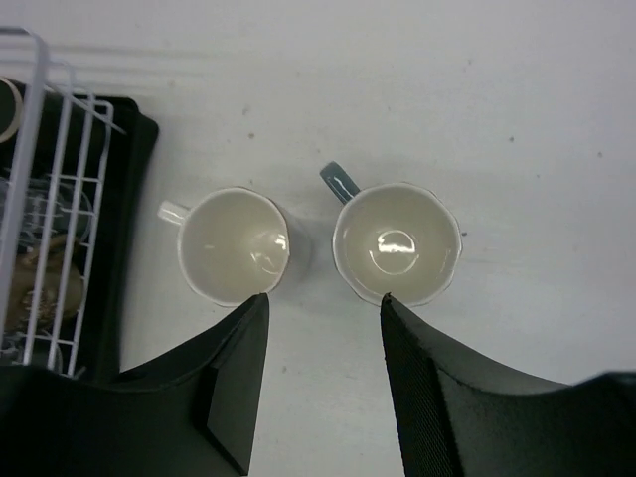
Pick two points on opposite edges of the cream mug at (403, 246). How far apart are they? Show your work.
Physical size ≈ 8.0 cm
Endpoints: (335, 227), (457, 262)
Apparent size = √((457 - 335)² + (262 - 227)²) = 127 px
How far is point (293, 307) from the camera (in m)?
0.370
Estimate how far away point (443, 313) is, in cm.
34.8
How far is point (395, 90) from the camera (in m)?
0.367
